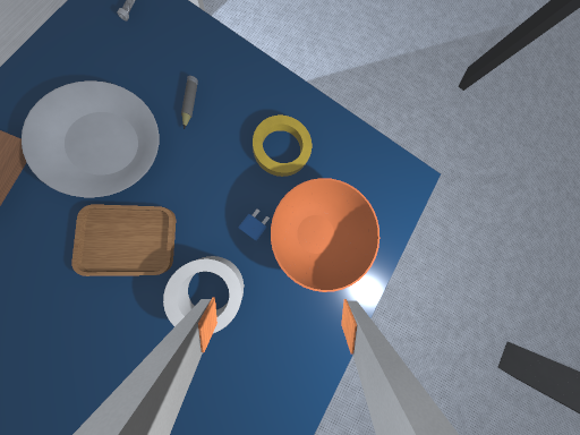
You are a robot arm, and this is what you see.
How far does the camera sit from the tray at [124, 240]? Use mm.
346 mm

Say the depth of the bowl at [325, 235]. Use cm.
39.8 cm

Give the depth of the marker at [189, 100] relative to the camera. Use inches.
14.6 in

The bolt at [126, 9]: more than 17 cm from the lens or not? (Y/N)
Y

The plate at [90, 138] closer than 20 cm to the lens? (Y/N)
N

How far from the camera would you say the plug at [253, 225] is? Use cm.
35.9 cm

